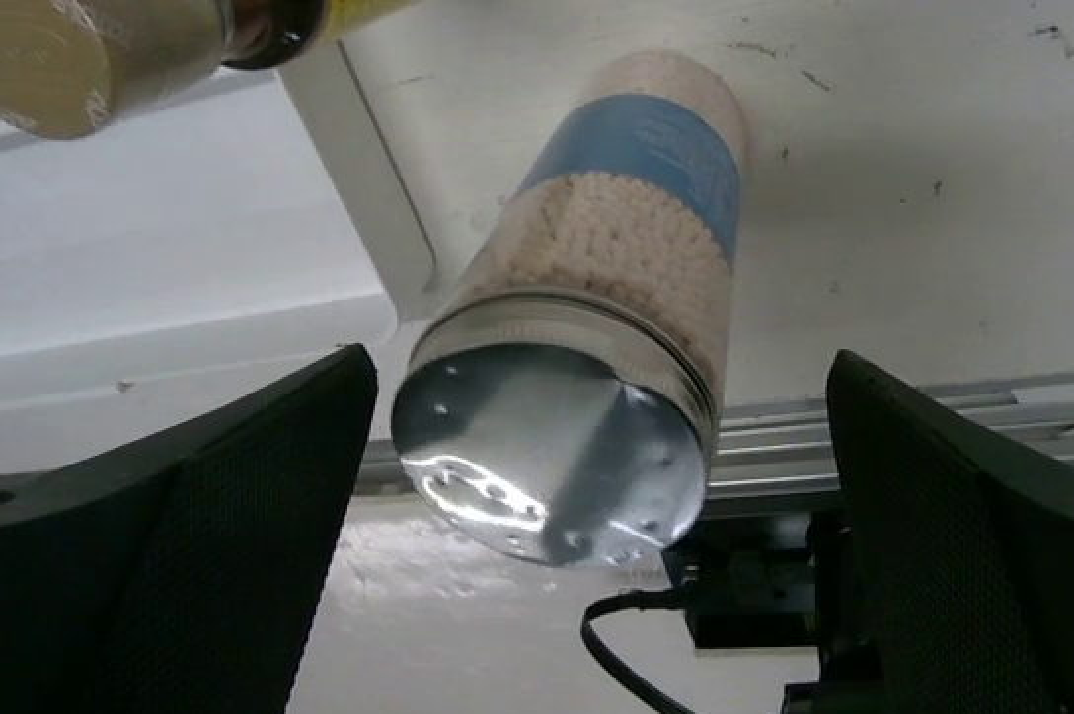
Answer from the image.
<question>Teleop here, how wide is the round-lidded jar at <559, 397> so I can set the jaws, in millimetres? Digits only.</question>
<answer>51</answer>
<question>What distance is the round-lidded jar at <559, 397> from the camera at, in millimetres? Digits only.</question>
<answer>124</answer>
